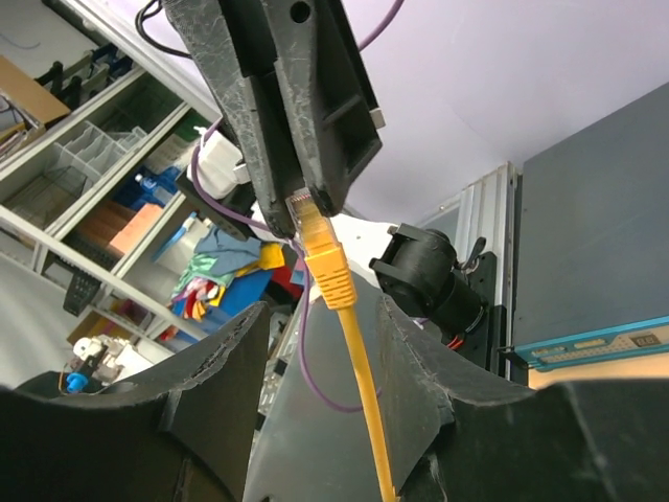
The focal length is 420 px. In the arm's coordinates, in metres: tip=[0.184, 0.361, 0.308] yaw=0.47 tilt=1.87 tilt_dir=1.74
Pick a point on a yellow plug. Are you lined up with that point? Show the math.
Yellow plug: at (326, 258)
Spot straight below the gripper: (335, 318)
Gap right in the picture ~ 0.016 m (measured in the arm's xy plane; from this camera angle, the point appears left of the landing spot)
Gap up in the picture ~ 0.000 m
Picture right, in the arm's axes = (cos(yaw), sin(yaw)) = (cos(0.47), sin(0.47)) = (0.892, 0.453)
Picture up, in the arm's axes = (-sin(yaw), cos(yaw)) = (-0.453, 0.892)
Move = gap right * picture right + gap up * picture up = 0.016 * (0.892, 0.453) + 0.000 * (-0.453, 0.892) = (0.014, 0.007) m
Goal = tip + move = (0.184, 0.361) + (0.014, 0.007) = (0.198, 0.368) m
Length of the move = sqrt(0.014**2 + 0.007**2) = 0.016 m
Lined up (within 0.02 m)? 0.016 < 0.02, so yes
